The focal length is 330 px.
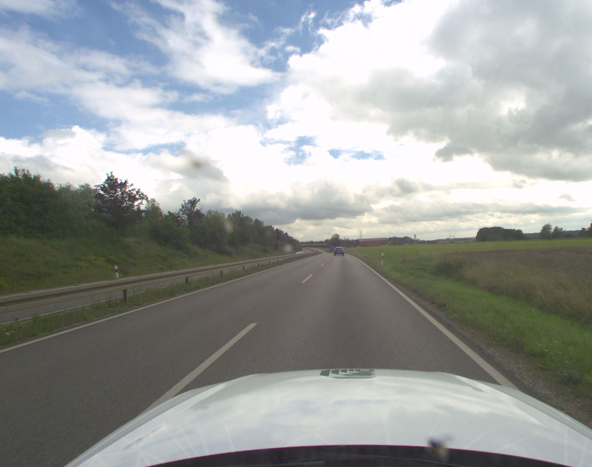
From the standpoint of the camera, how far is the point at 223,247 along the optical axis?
202 ft

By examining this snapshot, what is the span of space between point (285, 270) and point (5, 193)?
29253 mm

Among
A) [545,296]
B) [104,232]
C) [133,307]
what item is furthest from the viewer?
[104,232]

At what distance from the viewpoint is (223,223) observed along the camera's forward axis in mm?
60905

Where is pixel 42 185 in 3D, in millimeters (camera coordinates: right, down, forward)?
(-24703, -4665, 37450)

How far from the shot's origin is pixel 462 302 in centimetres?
778

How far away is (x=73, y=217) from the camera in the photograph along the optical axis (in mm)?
39583

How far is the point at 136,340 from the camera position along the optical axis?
6.17m

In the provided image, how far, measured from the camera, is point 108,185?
38.3m

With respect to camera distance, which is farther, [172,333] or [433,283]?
[433,283]

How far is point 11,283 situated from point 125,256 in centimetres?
1274

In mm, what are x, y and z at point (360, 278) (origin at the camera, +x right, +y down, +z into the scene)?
(3151, 2100, 15447)

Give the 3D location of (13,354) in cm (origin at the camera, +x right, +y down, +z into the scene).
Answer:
(-425, 185, 576)

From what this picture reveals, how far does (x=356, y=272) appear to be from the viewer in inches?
738

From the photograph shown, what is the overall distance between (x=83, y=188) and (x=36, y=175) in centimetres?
813

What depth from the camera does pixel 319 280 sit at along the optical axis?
14951 millimetres

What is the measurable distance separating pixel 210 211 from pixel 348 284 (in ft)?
174

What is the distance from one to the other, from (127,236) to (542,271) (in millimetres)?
50490

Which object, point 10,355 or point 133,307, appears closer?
point 10,355

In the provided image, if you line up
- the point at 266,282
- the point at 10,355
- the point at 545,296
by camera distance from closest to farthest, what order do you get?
the point at 10,355 < the point at 545,296 < the point at 266,282

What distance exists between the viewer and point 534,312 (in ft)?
23.2

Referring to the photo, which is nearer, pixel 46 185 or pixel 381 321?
pixel 381 321

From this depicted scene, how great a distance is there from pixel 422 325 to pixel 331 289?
562 centimetres
